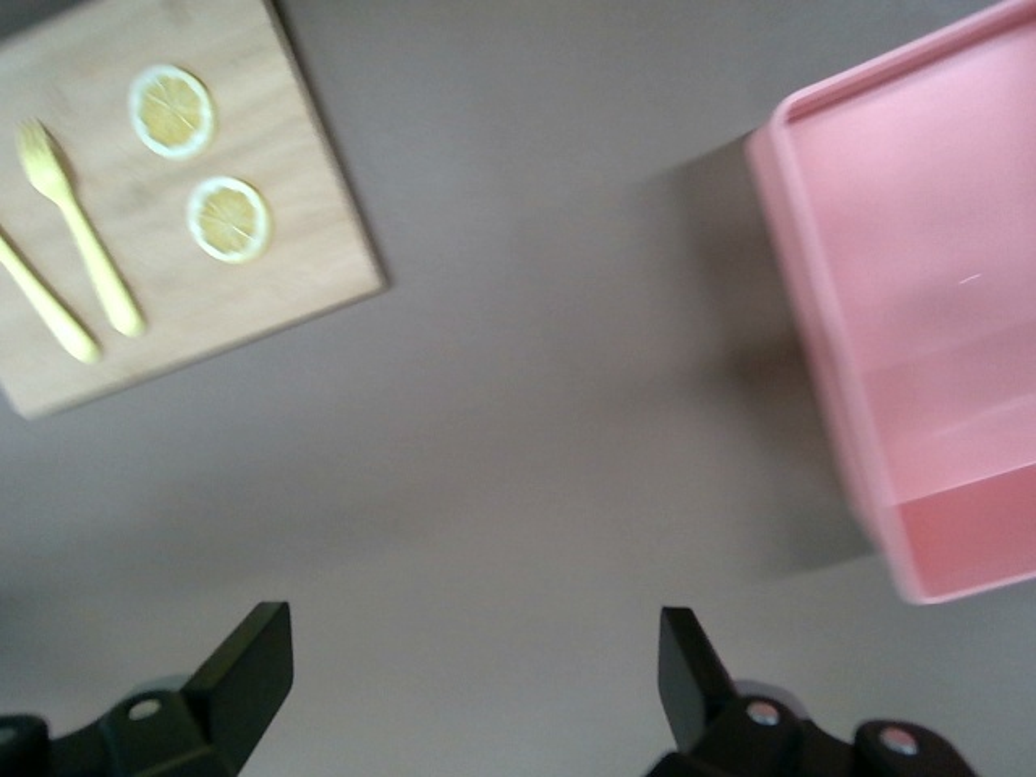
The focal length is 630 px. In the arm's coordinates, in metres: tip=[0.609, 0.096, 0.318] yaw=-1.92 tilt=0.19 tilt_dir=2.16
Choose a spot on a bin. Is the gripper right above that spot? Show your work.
Bin: pixel (921, 324)
Where the gripper would land: (551, 357)
Offset right in the picture ≈ 0.262 m
Offset up in the picture ≈ 0.027 m
Picture right, in the arm's axes = (cos(yaw), sin(yaw)) = (cos(-1.92), sin(-1.92)) = (-0.342, -0.940)
Picture up, in the arm's axes = (-sin(yaw), cos(yaw)) = (0.940, -0.342)
Move = offset right · picture right + offset up · picture up = 0.262 · (-0.342, -0.940) + 0.027 · (0.940, -0.342) = (-0.064, -0.256) m
New position = tip + move = (0.609, 0.096) + (-0.064, -0.256) = (0.545, -0.160) m
Length of the move = √((-0.064)² + (-0.256)²) = 0.264 m
Lined up (within 0.02 m)? 0.264 ≥ 0.02, so no
